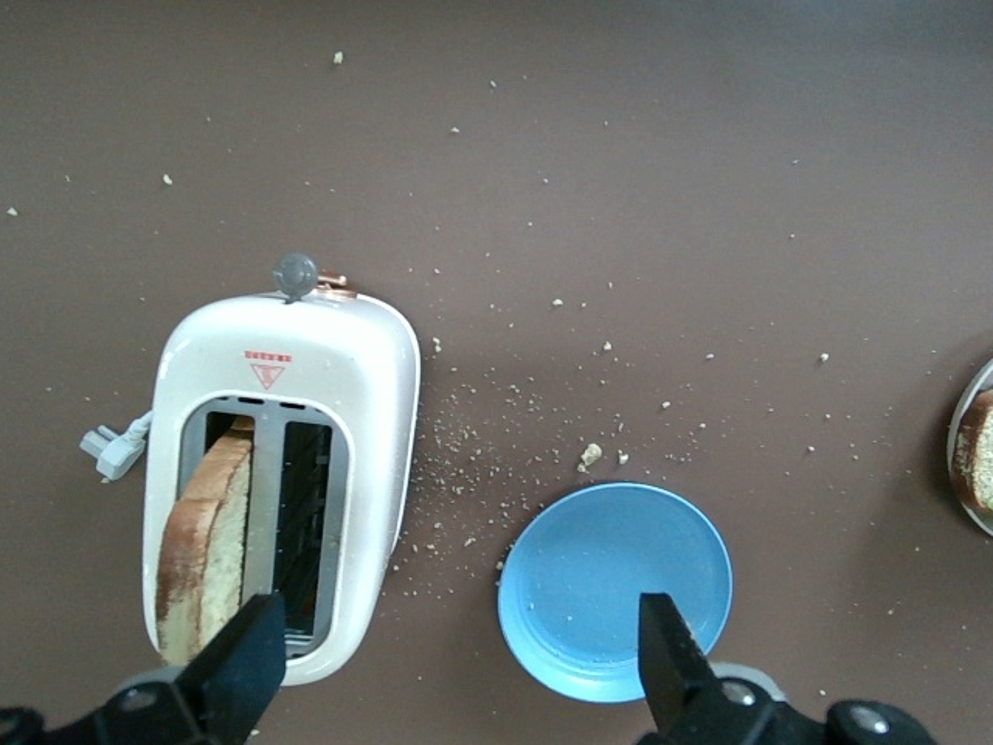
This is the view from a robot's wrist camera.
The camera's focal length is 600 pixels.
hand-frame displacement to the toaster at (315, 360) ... Left: 0.09 m, up: 0.06 m, forward: 0.15 m
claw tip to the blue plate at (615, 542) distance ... 0.37 m
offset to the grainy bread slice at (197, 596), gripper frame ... Left: 0.12 m, down: 0.04 m, forward: 0.09 m
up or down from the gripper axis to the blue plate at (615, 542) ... Down
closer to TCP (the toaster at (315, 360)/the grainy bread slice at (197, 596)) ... The grainy bread slice
